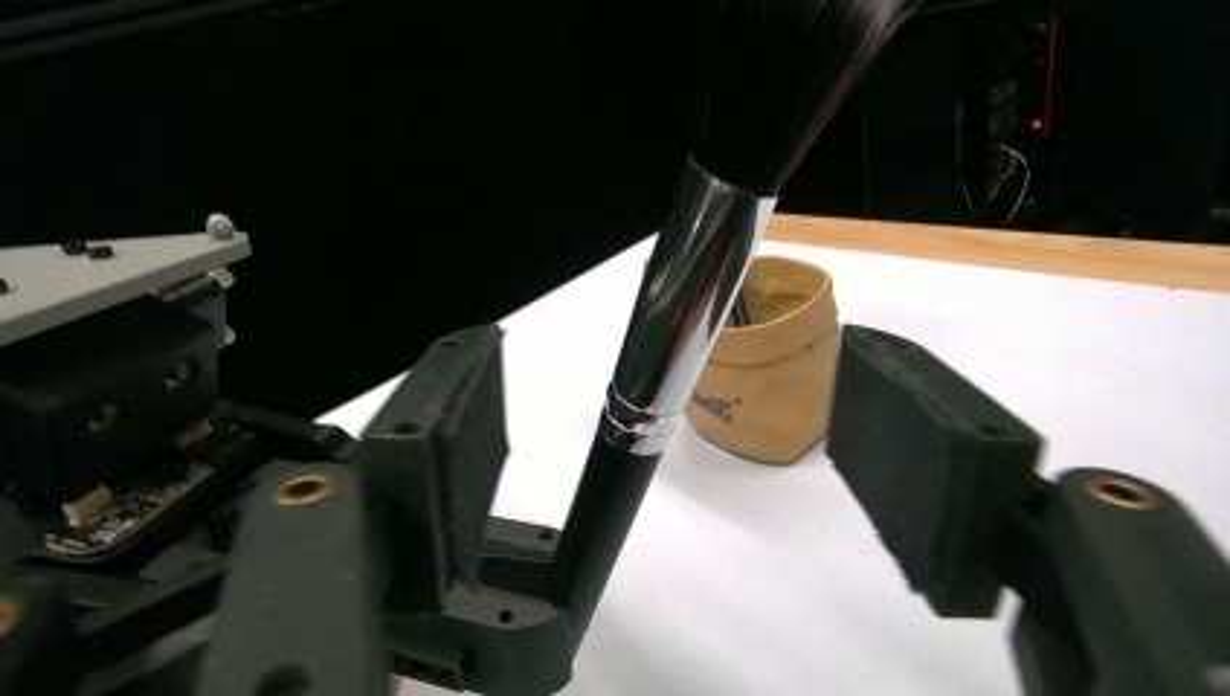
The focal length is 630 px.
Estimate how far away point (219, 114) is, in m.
0.847
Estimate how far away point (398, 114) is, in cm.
96.6
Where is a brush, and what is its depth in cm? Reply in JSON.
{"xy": [787, 50], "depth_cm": 6.6}
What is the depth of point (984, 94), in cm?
163.9
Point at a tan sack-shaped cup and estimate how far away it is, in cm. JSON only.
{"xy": [758, 410], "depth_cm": 28.2}
